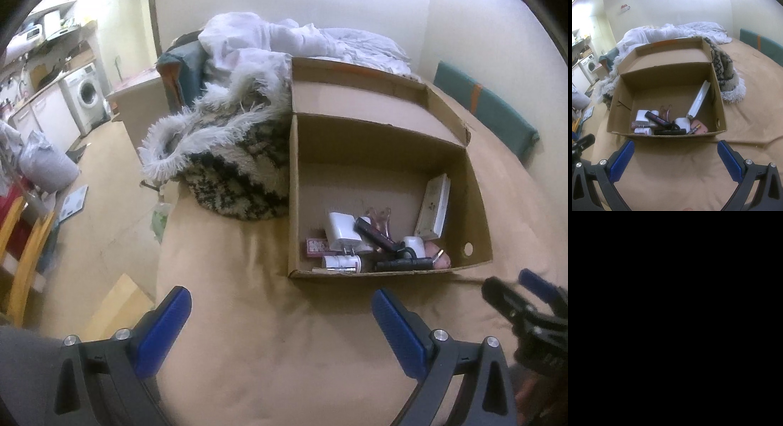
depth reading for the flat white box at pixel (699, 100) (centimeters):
26.2
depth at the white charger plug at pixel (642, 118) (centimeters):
27.0
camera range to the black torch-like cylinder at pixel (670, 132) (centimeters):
24.1
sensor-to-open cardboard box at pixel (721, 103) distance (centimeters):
19.2
